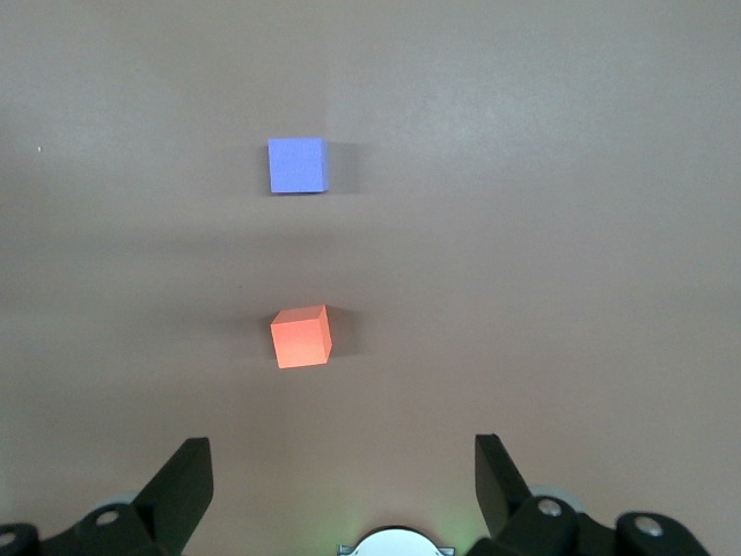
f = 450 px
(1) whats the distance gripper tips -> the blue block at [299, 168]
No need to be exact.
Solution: Around 40 cm to the blue block at [299, 168].
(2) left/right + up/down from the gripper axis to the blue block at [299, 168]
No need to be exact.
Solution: The gripper should go 7 cm left and 15 cm up.
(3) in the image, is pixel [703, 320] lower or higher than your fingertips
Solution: Pixel [703, 320] is higher in the image.
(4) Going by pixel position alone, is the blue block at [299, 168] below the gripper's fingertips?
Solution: No.
